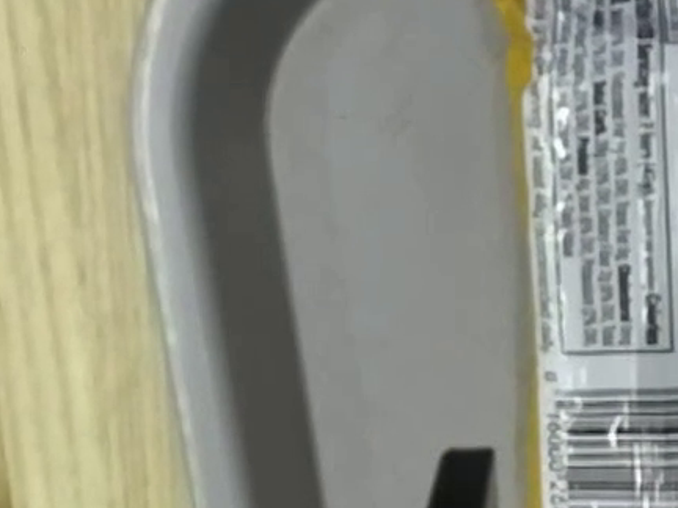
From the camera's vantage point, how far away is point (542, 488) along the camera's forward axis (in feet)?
0.64

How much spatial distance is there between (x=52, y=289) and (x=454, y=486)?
12.9 centimetres

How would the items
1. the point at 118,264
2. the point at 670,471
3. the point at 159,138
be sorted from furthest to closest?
1. the point at 118,264
2. the point at 159,138
3. the point at 670,471

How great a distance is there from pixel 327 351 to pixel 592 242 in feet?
0.22

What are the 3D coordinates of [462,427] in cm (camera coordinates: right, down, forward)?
(2.4, 3.4, 22.4)

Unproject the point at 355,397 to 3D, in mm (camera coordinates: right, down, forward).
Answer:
(3, 28, 229)

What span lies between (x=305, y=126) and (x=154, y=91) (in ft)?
0.09

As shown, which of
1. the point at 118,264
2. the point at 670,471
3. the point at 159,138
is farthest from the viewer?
the point at 118,264

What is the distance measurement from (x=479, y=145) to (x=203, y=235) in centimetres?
5.3

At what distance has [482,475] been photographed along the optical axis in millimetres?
142

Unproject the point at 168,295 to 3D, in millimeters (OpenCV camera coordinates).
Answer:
(-30, 8, 221)

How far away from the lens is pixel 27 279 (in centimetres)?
24.8

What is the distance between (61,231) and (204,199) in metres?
0.04

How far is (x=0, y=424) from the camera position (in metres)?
0.25

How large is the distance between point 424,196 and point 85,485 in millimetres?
95

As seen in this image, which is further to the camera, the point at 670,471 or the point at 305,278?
the point at 305,278

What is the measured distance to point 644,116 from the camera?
0.18 meters

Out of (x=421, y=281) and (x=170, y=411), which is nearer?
(x=421, y=281)

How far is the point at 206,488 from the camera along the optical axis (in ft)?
0.73

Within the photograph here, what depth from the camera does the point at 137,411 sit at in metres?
0.24

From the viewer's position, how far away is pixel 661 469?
0.19 metres

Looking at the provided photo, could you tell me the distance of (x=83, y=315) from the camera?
0.25 metres
